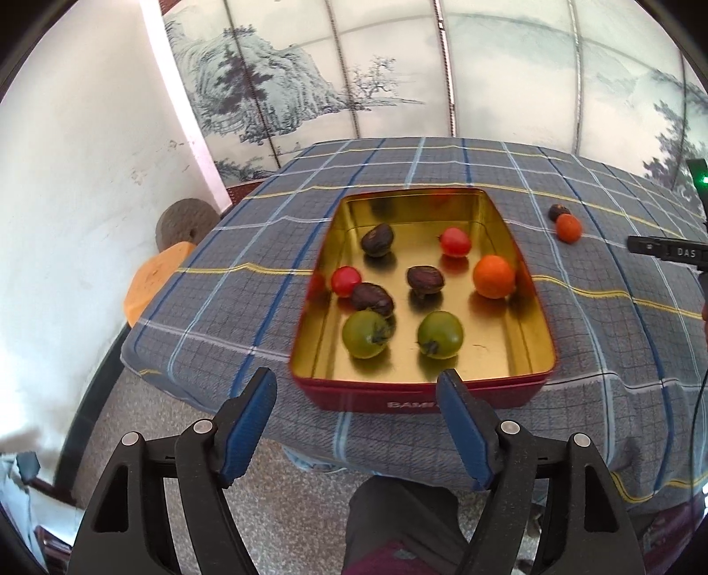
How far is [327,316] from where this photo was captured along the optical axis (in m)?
0.25

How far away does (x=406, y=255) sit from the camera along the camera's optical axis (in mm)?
293

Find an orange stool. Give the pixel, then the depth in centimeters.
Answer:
(151, 283), 69.5 centimeters

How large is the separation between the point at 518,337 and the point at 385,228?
0.574ft

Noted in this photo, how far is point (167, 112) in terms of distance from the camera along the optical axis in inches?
41.53

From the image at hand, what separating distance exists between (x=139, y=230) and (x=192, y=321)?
1376 mm

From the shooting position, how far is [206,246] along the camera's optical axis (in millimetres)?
410

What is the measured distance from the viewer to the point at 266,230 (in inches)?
15.57

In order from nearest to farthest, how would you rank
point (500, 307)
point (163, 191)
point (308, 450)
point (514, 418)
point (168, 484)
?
point (514, 418)
point (308, 450)
point (500, 307)
point (168, 484)
point (163, 191)

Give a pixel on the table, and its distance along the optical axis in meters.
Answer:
(443,164), 0.457 meters

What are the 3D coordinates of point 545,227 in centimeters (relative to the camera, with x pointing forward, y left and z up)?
(28.7, -25.2, 9.5)

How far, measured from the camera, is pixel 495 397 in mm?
147

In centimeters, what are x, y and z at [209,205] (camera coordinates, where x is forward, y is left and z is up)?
(148.0, 92.6, 59.8)

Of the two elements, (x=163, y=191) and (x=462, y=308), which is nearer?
(x=462, y=308)

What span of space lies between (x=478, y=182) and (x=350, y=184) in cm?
22.1

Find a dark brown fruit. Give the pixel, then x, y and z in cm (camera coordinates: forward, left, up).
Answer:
(559, 212), at (27.8, -27.6, 11.7)

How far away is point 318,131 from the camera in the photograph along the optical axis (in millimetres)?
1150

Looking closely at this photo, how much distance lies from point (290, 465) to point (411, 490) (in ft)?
1.89

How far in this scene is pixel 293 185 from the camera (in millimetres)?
502

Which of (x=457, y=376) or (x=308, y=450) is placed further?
(x=308, y=450)
